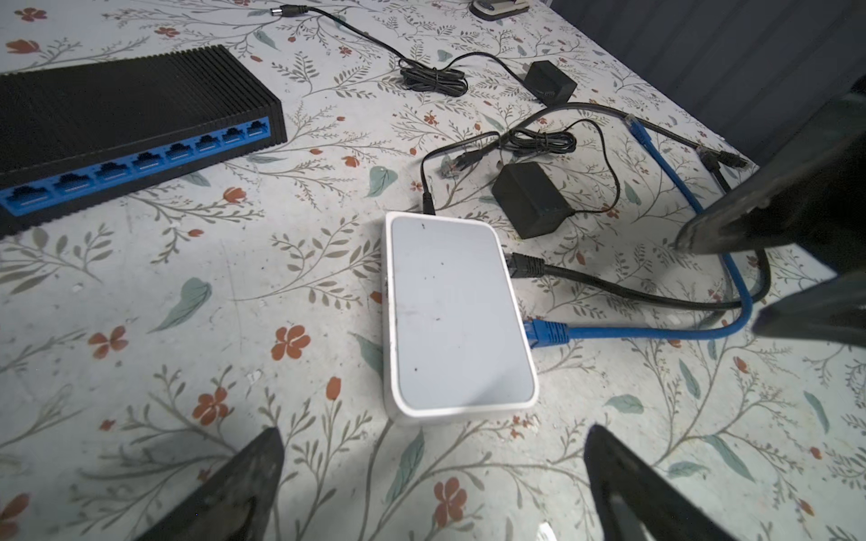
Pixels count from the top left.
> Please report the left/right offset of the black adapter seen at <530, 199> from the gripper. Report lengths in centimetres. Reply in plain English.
The horizontal offset in the image from the tool tip to the black adapter seen at <530, 199> is 7.1 cm to the right.
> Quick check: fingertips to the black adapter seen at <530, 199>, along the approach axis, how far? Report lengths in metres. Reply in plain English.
The black adapter seen at <530, 199> lies ahead of the gripper tips, along the gripper axis, by 0.149 m.
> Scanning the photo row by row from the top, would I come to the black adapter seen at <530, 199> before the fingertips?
Yes.
